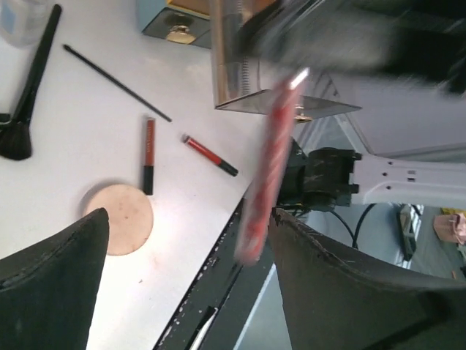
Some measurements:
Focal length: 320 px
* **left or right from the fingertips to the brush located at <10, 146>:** Left.
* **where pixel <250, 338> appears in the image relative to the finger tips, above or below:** Below.
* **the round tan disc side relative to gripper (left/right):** Left.
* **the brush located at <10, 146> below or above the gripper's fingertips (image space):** Above.
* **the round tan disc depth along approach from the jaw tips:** 0.14 m.
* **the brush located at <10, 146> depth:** 0.32 m.
